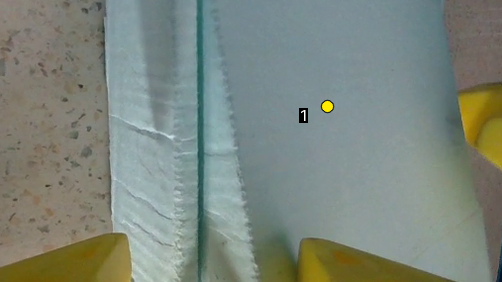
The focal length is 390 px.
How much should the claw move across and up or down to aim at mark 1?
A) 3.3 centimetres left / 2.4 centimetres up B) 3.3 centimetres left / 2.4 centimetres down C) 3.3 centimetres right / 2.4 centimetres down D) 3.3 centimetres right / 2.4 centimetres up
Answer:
D
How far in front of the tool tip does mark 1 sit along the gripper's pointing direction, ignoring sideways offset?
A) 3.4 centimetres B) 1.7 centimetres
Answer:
A
